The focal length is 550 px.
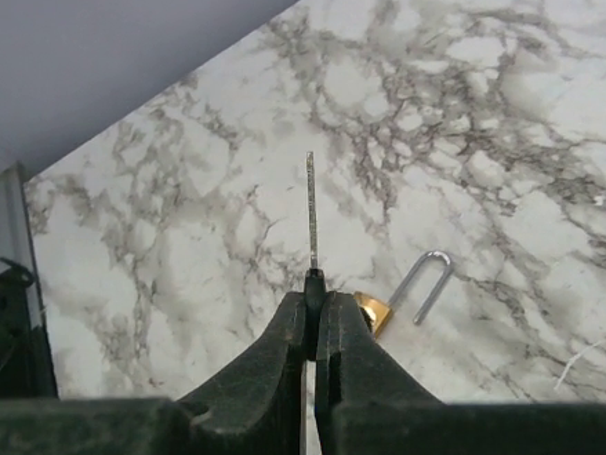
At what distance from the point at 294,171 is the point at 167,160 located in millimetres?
158

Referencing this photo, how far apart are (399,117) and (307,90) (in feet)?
0.39

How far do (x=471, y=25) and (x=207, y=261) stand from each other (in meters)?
0.33

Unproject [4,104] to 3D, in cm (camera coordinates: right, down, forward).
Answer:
(-33.4, -13.9, 63.5)

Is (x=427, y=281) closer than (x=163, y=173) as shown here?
Yes

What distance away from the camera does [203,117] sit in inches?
23.17

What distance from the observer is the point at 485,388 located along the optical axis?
302mm

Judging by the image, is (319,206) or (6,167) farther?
(6,167)

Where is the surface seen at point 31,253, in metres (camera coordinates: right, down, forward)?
(-0.273, 0.026, 0.565)

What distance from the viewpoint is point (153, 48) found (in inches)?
26.04

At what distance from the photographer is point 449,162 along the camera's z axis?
41.4 cm

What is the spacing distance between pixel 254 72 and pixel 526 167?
333 mm

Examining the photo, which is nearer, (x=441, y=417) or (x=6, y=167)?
(x=441, y=417)

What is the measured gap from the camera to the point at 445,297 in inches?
13.64

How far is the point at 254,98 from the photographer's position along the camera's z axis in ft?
1.88

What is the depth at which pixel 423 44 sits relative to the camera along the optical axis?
1.696 feet

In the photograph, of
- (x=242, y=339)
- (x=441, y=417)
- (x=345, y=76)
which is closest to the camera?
(x=441, y=417)

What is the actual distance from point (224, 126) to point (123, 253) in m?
0.16

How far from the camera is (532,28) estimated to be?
47.0 centimetres

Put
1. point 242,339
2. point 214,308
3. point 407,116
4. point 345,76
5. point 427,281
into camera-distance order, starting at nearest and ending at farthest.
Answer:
point 427,281
point 242,339
point 214,308
point 407,116
point 345,76

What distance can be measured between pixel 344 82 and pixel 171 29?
25.1 centimetres

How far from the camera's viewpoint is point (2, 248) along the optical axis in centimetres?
58.7

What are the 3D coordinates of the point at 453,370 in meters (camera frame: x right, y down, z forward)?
(0.089, 0.085, 0.315)
